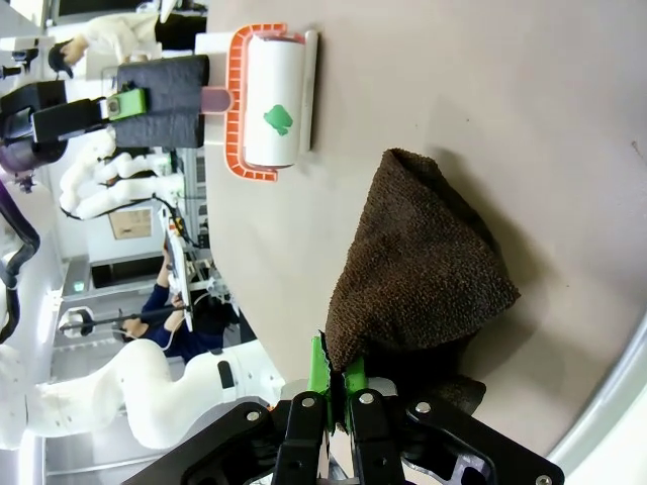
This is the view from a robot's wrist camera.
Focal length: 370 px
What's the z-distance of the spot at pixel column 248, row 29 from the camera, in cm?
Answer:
Looks like 26.8 cm.
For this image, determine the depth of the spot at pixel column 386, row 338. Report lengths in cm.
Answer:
Roughly 12.9 cm.
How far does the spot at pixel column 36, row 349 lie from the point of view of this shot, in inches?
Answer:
About 121.9 in from the camera.
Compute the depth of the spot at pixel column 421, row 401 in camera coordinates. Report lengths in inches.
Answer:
It's roughly 3.8 in from the lens.
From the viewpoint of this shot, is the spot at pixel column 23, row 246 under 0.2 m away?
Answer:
No.
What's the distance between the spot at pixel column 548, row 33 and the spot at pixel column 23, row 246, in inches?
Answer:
Roughly 19.1 in.
